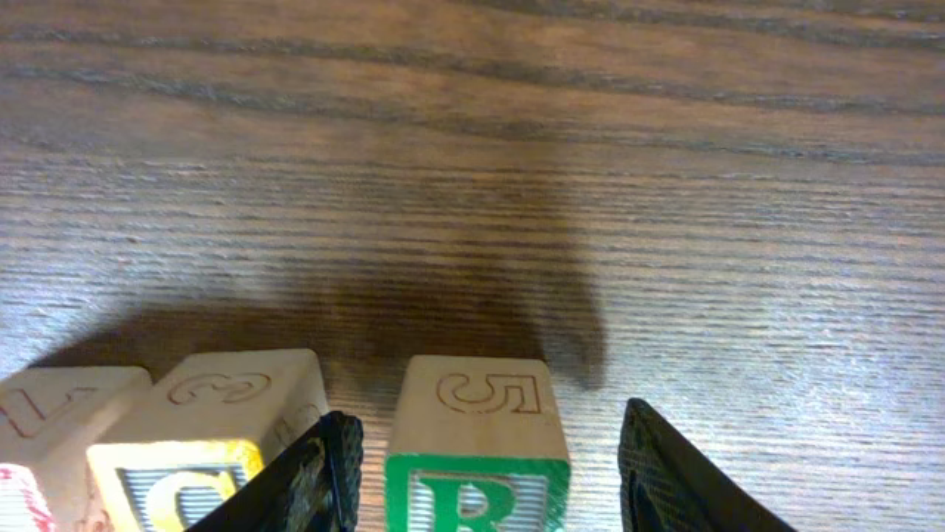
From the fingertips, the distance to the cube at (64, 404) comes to 79 millimetres.
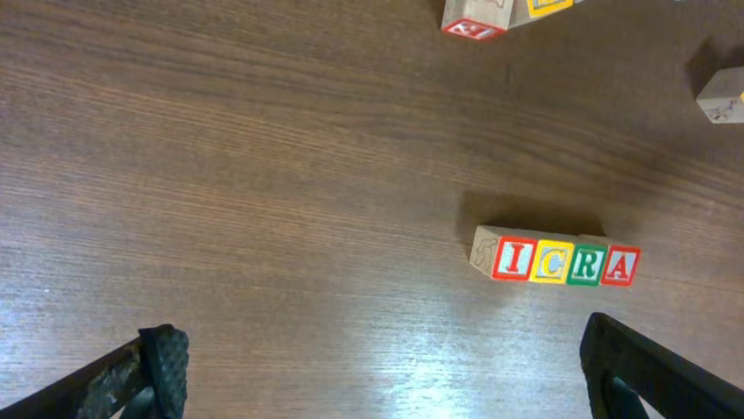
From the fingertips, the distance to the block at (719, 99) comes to 345 millimetres.
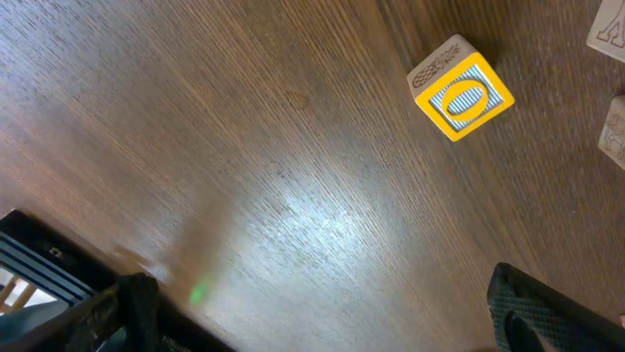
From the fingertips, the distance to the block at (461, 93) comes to 101 millimetres.
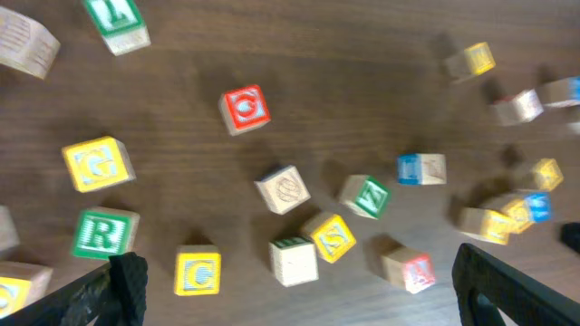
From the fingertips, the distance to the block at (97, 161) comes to 171 millimetres.
